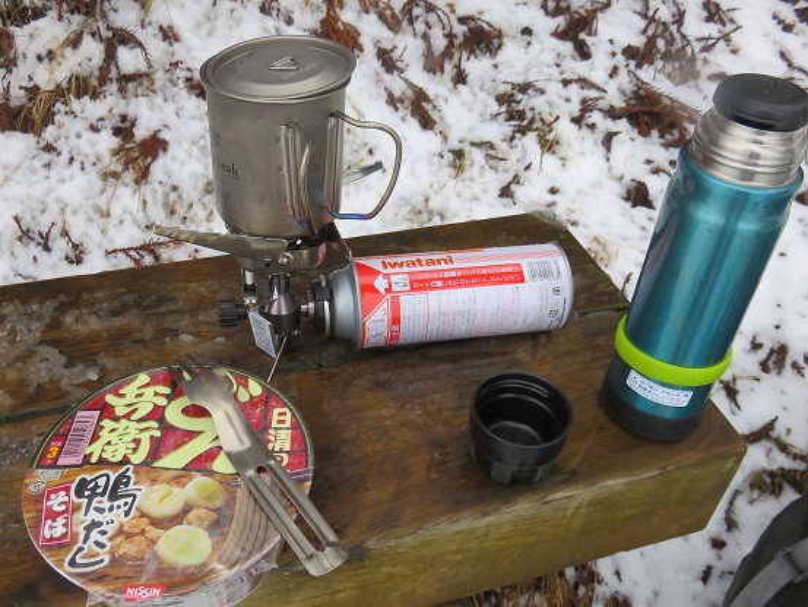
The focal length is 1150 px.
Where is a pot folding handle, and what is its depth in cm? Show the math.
Location: (395, 166)
Endpoints: (371, 218), (376, 123)
Apparent span = √((376 - 371)² + (218 - 123)²) = 95 px
True span ≈ 6.3 cm
Distance = focal length · true span / apparent span = 1150 · 6.3 / 95 = 76.3 cm
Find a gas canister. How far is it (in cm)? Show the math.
Location: (443, 296)
Endpoints: (306, 307), (572, 284)
Apparent span = √((572 - 306)² + (307 - 284)²) = 267 px
True span ≈ 19.8 cm
Distance = focal length · true span / apparent span = 1150 · 19.8 / 267 = 85.3 cm
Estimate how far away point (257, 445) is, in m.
0.76
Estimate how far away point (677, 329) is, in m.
0.76
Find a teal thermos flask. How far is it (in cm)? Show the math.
Location: (706, 255)
Endpoints: (639, 433), (776, 79)
Apparent span = √((776 - 639)² + (433 - 79)²) = 380 px
True span ≈ 24.2 cm
Distance = focal length · true span / apparent span = 1150 · 24.2 / 380 = 73.2 cm
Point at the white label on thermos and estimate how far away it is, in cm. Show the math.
Location: (658, 391)
Endpoints: (626, 381), (688, 402)
Apparent span = √((688 - 626)² + (402 - 381)²) = 65 px
True span ≈ 4.6 cm
Distance = focal length · true span / apparent span = 1150 · 4.6 / 65 = 81.4 cm
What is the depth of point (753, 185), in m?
0.69
